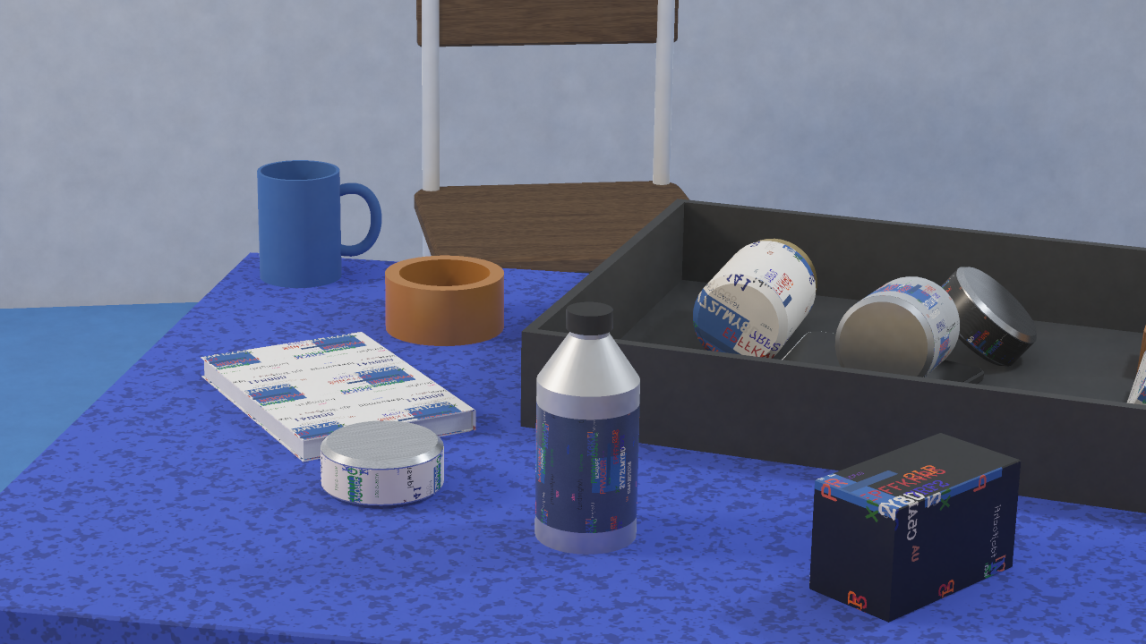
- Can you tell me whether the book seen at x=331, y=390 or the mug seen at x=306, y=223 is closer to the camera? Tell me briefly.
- Looks like the book.
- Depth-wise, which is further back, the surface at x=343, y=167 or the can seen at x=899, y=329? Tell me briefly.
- Farther: the surface at x=343, y=167
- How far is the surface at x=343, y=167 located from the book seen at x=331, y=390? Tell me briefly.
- 2.91m
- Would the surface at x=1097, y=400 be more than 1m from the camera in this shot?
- Yep.
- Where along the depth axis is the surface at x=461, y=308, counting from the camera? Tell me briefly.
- Around 1.90m.
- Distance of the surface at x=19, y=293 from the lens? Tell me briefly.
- Roughly 4.61m.
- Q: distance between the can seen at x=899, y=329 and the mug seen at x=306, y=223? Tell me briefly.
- Looks like 0.59m.
